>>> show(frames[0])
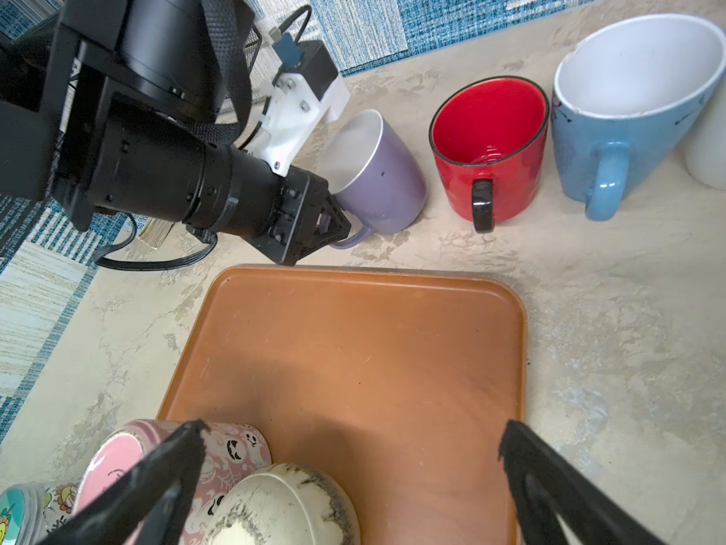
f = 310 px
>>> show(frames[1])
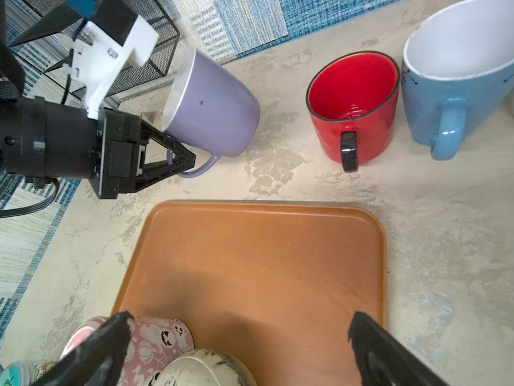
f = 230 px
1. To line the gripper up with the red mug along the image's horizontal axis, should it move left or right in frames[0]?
right
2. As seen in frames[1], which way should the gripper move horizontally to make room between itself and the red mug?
left
